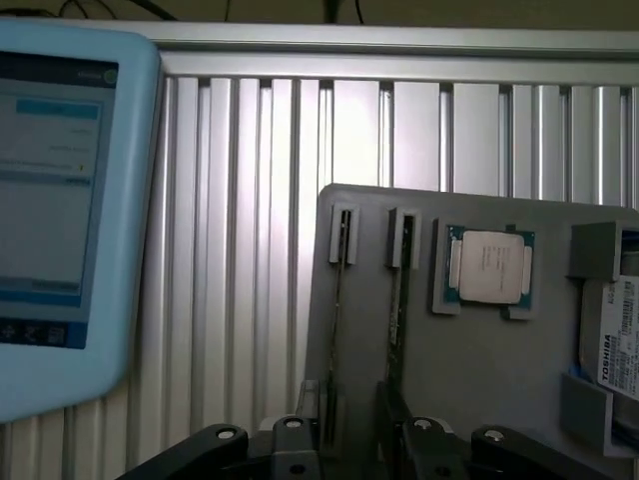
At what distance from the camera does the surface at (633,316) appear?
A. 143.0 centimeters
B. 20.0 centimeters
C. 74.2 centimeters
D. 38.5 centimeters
B. 20.0 centimeters
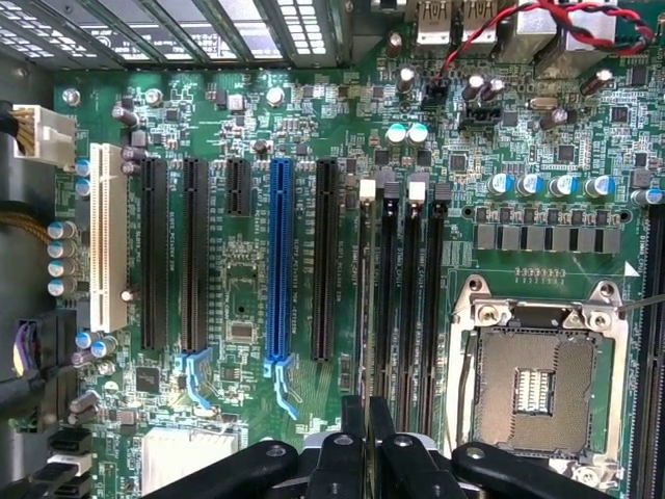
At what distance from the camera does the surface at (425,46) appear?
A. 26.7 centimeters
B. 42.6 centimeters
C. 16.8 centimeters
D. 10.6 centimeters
C. 16.8 centimeters
